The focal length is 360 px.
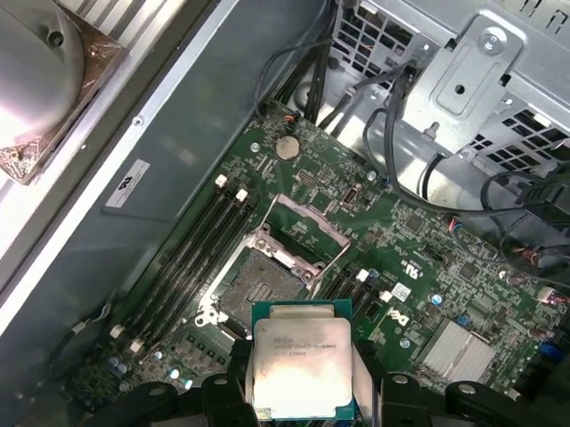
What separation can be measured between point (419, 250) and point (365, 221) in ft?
0.17

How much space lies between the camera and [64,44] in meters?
0.30

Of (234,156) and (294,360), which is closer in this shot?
(294,360)

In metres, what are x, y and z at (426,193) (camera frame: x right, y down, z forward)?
(0.121, -0.020, 0.297)

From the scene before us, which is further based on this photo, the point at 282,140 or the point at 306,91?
the point at 306,91

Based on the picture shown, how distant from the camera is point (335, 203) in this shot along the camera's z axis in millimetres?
295

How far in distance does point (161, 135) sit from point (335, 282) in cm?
17.5

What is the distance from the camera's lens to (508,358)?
28.4 cm

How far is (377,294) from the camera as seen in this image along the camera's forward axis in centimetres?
28.2

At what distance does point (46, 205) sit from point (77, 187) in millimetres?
15

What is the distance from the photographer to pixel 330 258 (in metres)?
0.29

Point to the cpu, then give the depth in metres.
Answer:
(301, 360), 0.154 metres

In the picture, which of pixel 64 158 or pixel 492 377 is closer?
pixel 492 377

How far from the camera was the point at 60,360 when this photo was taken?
9.91 inches

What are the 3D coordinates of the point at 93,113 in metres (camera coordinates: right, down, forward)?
(-0.178, -0.098, 0.328)

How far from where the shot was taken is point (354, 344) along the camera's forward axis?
0.486 ft

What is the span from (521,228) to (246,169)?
0.23m

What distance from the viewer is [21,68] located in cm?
27.0
